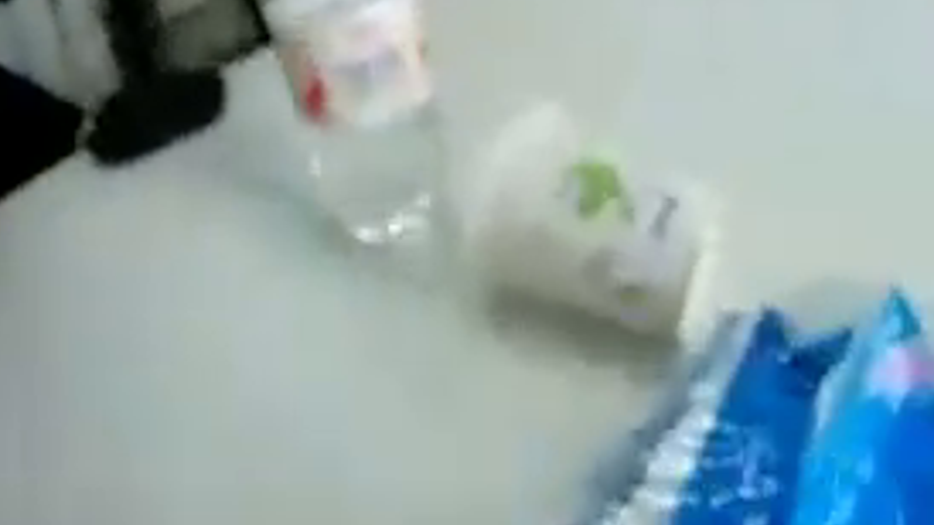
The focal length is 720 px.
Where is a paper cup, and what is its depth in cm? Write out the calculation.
Pixel: (564, 219)
Opposite edges: (475, 182), (712, 257)
Span in the image = sqrt((712 - 475)**2 + (257 - 182)**2) = 249 px
Real span ~ 8.3 cm
Depth = focal length * real span / span in the image = 720 * 8.3 / 249 = 24.0 cm
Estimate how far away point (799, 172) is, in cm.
30.4
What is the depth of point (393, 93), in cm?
26.6
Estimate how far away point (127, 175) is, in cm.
41.3
